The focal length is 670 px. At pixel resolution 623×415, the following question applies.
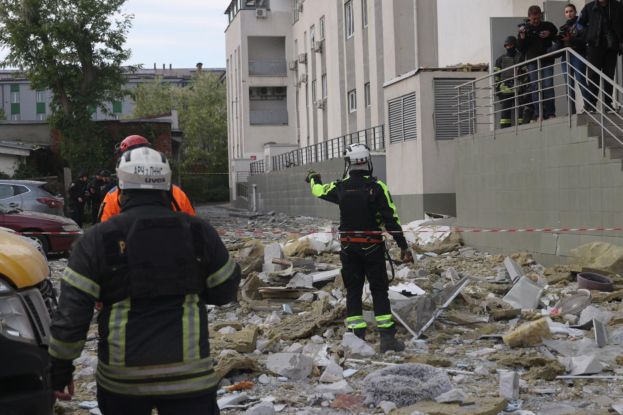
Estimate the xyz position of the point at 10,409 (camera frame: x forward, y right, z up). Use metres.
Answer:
(3.08, -1.38, -0.93)

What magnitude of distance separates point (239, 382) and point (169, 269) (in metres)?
2.94

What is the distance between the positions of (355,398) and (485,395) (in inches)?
37.7

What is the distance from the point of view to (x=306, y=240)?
1295 cm

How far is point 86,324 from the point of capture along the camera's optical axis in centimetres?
284

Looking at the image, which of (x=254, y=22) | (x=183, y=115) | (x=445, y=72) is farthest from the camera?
(x=183, y=115)

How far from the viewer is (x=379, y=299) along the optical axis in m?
6.59

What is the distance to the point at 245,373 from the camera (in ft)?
19.0

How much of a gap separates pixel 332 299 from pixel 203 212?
2776 cm

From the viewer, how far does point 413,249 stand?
490 inches

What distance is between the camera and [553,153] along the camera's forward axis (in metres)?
10.4

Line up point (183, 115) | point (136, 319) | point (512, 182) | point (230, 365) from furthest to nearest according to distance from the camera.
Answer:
point (183, 115), point (512, 182), point (230, 365), point (136, 319)

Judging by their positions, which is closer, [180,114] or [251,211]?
[251,211]

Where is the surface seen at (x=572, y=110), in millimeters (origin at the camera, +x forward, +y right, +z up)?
(11477, 4474, 1663)

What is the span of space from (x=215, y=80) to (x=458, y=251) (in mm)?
52150

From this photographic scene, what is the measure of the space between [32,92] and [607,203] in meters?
71.8

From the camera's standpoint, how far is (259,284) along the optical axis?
31.2ft

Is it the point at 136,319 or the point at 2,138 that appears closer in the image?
the point at 136,319

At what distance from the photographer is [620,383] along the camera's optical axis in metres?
5.06

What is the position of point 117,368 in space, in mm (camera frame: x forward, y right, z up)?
(2824, -819, -678)

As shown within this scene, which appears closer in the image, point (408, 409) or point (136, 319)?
point (136, 319)

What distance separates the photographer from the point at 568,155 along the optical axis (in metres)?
10.0

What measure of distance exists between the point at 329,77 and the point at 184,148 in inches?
1097
